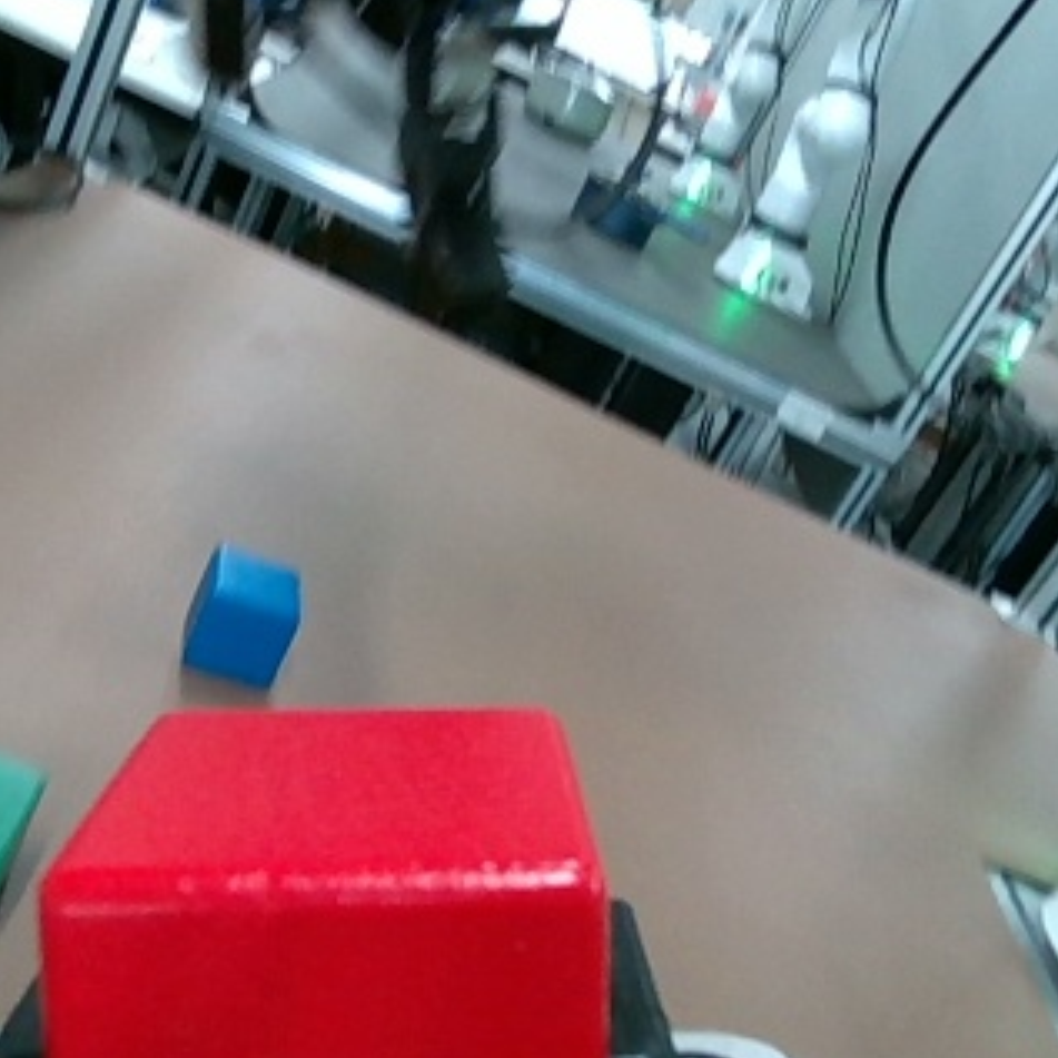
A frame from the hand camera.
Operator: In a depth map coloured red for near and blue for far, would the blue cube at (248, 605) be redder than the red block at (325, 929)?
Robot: No
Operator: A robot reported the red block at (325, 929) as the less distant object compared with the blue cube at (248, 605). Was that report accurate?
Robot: Yes
